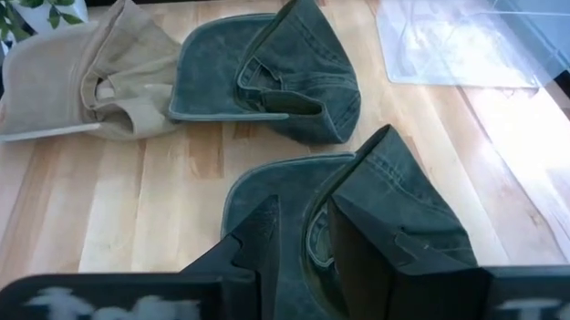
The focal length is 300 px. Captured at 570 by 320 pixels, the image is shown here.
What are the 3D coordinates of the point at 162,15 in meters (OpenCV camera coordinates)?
(-0.192, -0.227, 0.461)

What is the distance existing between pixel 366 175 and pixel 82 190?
0.936 feet

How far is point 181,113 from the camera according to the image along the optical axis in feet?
1.002

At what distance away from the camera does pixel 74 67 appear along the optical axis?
1.150ft

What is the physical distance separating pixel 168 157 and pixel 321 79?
7.90 inches

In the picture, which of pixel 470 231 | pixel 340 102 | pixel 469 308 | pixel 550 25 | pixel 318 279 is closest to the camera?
pixel 469 308

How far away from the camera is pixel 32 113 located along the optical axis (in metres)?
0.342

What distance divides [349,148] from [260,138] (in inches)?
4.06

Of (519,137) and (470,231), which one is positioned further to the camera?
(519,137)

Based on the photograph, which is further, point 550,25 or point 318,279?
point 550,25

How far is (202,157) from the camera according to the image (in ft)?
1.079

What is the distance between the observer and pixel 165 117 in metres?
0.322

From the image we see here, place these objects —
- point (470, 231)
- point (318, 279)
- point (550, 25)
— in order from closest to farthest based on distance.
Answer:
point (318, 279), point (470, 231), point (550, 25)

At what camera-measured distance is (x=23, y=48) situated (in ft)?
1.118

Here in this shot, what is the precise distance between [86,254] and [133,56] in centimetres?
24.6

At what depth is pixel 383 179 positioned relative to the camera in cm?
27.5

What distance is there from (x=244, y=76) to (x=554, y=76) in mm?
421

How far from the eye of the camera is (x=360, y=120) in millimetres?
362

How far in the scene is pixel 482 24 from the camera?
1.552ft

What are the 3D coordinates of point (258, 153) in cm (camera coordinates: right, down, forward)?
(-3.0, -0.7, 33.3)

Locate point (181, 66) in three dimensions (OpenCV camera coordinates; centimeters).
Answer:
(-12.6, -11.5, 36.1)

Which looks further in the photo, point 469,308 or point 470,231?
point 470,231

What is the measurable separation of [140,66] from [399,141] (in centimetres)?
32.4
